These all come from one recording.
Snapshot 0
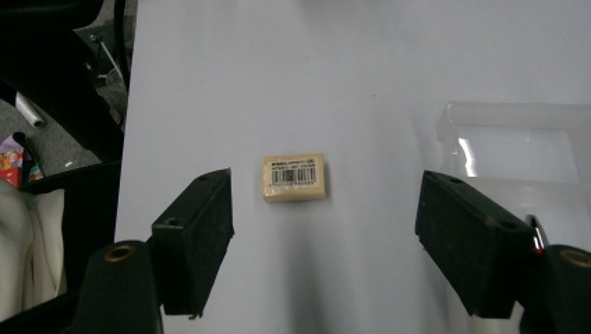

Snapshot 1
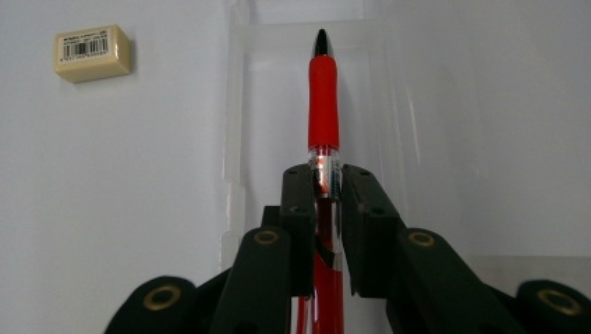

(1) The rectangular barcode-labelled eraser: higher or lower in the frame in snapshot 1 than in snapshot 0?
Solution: higher
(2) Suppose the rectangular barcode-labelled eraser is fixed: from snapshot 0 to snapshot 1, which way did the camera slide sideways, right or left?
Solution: right
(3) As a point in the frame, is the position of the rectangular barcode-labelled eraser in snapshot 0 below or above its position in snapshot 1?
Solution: below
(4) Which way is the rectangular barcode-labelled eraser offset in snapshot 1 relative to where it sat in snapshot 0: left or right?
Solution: left
